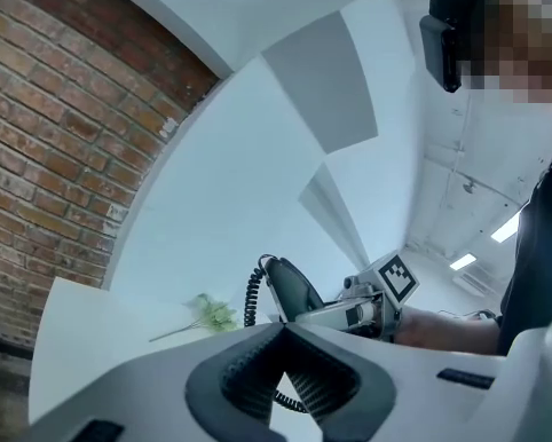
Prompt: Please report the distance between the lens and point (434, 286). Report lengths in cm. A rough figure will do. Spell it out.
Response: three hundred forty-nine centimetres

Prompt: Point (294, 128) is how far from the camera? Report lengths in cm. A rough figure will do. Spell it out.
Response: fifty centimetres

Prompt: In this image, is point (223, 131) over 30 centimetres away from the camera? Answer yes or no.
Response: yes

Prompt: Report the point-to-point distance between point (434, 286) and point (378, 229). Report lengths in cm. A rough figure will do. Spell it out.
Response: four hundred ten centimetres

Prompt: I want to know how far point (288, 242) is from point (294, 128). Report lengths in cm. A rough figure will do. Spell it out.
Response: sixty-seven centimetres

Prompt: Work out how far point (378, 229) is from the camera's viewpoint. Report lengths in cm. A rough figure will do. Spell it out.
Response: one hundred sixty-four centimetres

